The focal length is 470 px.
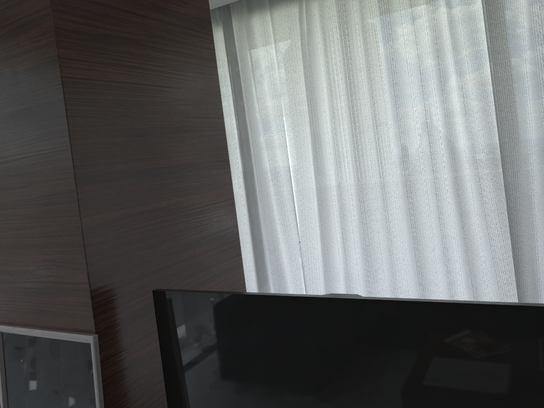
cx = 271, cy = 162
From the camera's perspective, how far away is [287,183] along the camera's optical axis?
2.72 metres

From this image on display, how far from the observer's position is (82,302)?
4.55 ft

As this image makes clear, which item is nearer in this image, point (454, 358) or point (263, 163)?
point (454, 358)

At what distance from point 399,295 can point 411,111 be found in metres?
0.96

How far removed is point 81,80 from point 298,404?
111 centimetres

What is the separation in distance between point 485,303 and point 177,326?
87 cm

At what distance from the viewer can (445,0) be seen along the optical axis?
86.7 inches

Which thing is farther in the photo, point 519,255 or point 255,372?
point 519,255

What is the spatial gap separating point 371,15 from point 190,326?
181cm

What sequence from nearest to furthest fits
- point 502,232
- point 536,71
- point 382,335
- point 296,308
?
1. point 382,335
2. point 296,308
3. point 536,71
4. point 502,232

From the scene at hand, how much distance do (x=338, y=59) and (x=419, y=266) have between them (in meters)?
1.17

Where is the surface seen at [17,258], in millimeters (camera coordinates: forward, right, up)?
(1527, -829, -315)

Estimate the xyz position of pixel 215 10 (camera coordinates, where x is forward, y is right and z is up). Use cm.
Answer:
(290, -35, 94)

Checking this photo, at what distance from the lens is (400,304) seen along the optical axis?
107 centimetres

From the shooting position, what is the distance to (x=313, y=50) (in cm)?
256

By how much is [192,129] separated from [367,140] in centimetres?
105

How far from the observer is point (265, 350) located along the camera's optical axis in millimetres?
1262

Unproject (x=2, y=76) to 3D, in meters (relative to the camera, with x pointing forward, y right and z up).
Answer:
(1.49, -0.85, 0.27)

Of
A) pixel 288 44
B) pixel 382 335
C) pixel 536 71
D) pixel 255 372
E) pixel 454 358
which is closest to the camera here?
pixel 454 358

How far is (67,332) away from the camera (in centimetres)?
141

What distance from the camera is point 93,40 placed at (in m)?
1.47

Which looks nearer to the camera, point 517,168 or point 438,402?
point 438,402

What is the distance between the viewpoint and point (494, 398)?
990mm
